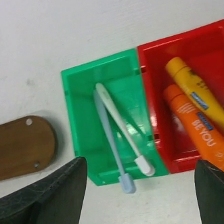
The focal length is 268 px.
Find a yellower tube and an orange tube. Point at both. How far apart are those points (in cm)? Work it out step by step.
Yellower tube: at (203, 97), depth: about 36.9 cm
Orange tube: at (197, 128), depth: about 35.4 cm
Difference across the image: about 4.4 cm
Depth difference = 36.9 - 35.4 = 1.5 cm
Total distance = sqrt(difference across the image^2 + depth difference^2) = sqrt(4.4^2 + 1.5^2) = 4.6 cm
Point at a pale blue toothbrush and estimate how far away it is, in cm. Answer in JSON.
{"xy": [107, 131], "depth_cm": 41.5}
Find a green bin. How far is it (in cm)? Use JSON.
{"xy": [75, 84], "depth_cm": 40.1}
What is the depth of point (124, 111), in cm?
44.0
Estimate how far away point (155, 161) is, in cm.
36.2
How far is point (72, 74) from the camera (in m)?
0.385
